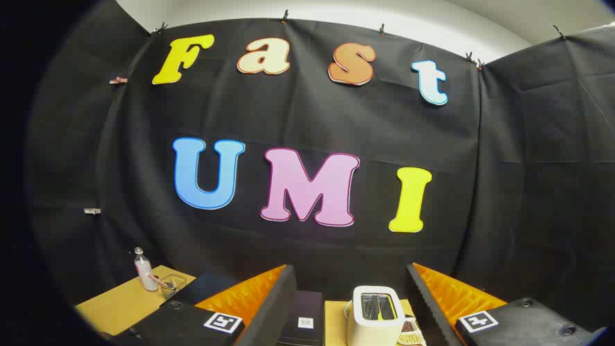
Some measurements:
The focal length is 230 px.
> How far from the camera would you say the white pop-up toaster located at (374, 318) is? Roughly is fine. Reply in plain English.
I'd estimate 16 inches.
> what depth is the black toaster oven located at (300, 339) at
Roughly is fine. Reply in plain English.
12 inches from the camera.
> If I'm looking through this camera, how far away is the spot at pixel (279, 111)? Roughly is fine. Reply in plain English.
It's 33 inches away.
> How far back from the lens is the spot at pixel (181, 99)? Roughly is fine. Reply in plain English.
About 33 inches from the camera.
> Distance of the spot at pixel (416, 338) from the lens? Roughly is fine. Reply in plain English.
Approximately 16 inches.
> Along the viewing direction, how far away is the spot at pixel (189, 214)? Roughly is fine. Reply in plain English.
The spot at pixel (189, 214) sits about 32 inches away.
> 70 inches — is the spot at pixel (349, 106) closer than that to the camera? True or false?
true
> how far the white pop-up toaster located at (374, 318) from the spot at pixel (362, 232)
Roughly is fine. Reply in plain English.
I'd say 18 inches.
